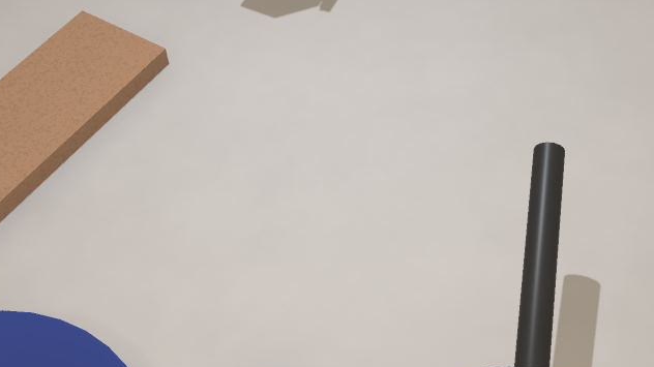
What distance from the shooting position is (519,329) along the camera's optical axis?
0.670 metres

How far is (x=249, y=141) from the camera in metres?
0.915

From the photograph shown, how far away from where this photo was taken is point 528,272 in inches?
26.99

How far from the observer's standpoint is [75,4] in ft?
3.436

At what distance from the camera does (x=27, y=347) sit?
0.774 meters

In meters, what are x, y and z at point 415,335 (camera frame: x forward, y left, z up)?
(0.780, -0.066, -0.114)

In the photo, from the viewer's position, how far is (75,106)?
3.031 feet

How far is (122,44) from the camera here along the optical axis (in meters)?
0.973

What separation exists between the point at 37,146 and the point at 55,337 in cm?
19.8

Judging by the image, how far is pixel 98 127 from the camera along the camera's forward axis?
931 mm

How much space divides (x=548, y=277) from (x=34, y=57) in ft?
1.769

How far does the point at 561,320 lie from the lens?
0.781 meters

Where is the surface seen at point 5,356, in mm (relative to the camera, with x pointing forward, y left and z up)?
(774, 239, -128)

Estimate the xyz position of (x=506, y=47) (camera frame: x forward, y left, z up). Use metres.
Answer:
(0.972, -0.169, 0.128)
